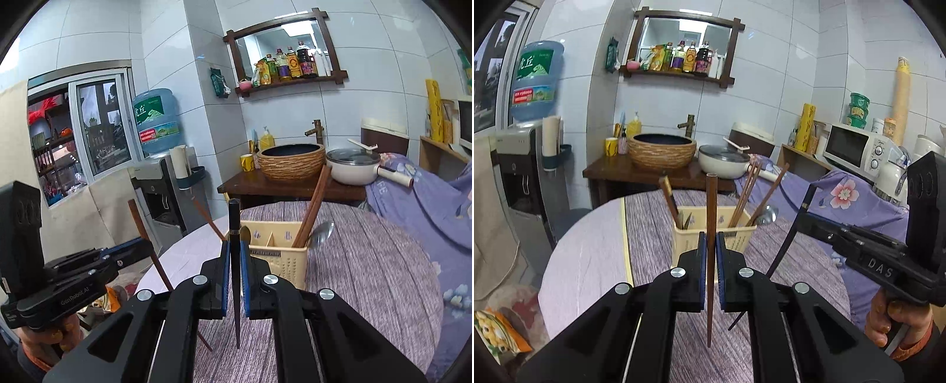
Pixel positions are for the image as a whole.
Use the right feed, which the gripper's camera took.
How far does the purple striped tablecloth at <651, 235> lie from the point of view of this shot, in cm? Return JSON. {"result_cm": 45.6}
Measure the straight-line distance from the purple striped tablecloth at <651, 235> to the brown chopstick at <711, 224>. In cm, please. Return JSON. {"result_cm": 38.8}
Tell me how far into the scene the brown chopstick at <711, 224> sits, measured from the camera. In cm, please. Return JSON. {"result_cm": 11.5}
